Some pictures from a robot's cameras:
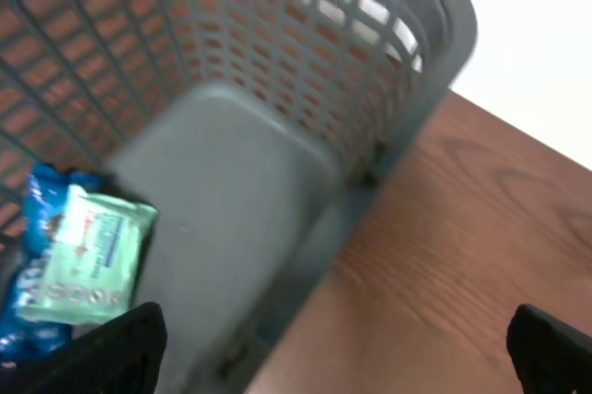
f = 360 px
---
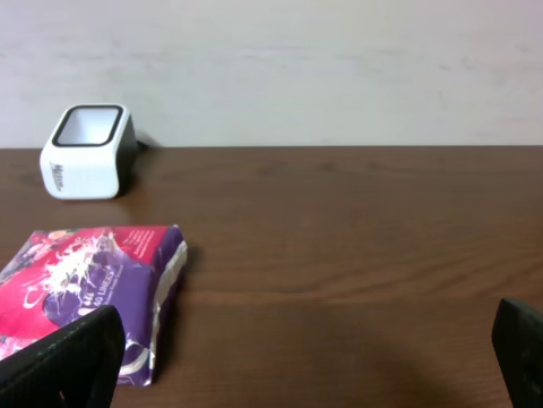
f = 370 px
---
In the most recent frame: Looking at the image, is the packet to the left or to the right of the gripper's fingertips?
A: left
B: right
A
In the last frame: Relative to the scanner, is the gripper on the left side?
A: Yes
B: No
B
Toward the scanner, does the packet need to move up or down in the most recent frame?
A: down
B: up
B
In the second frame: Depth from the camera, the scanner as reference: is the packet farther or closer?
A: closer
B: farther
A
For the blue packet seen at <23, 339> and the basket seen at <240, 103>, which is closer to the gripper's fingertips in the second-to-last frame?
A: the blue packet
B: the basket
A
